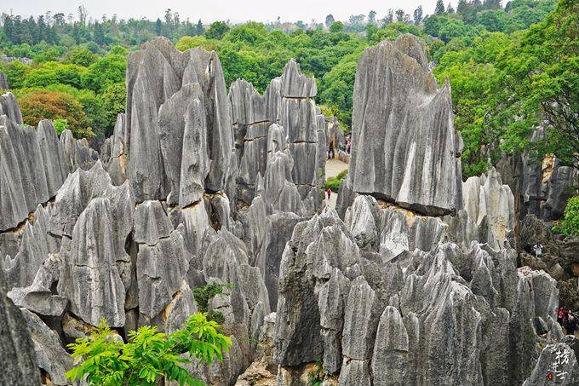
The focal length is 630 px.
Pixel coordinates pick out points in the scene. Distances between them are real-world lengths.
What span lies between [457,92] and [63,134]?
18247mm

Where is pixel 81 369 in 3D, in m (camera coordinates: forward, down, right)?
(6.75, 1.88, -2.22)

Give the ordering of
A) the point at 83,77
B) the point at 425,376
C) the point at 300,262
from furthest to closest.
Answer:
the point at 83,77 → the point at 300,262 → the point at 425,376

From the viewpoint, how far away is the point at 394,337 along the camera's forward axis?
387 inches

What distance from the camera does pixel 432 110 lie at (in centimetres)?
1564

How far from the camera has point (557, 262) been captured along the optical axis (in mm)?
20875

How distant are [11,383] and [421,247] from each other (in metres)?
13.4

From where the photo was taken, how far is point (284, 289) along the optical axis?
11719 mm

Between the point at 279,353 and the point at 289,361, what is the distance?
234 mm

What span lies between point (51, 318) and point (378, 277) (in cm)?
691

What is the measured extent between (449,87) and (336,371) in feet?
26.2

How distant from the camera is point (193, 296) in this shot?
1458 cm

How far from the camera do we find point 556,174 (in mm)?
27969

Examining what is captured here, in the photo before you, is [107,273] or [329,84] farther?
[329,84]

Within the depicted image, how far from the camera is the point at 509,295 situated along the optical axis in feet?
39.6

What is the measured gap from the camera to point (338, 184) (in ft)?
133

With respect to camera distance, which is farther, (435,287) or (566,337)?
(566,337)

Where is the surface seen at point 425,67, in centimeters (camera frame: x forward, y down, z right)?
(1708, -338, 367)

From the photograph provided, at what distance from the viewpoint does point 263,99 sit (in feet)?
108

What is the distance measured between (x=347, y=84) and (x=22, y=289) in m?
49.5

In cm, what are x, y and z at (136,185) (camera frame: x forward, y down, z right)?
(1981, -24, -479)

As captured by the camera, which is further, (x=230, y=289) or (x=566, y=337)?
(x=230, y=289)

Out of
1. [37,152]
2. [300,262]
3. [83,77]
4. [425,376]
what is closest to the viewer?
[425,376]
